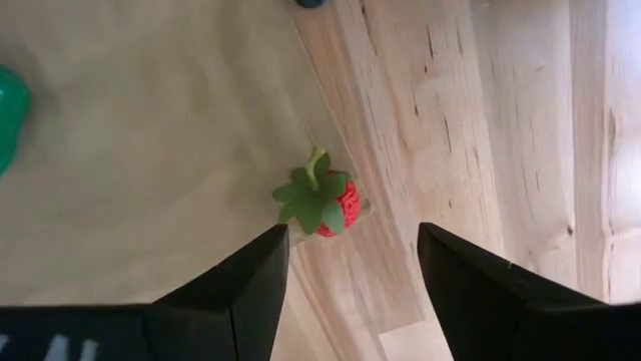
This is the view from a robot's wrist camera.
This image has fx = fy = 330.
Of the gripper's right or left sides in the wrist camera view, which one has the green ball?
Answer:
left
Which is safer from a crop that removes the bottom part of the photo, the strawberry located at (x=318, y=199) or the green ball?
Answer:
the green ball
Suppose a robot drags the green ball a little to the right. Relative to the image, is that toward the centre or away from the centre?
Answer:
toward the centre
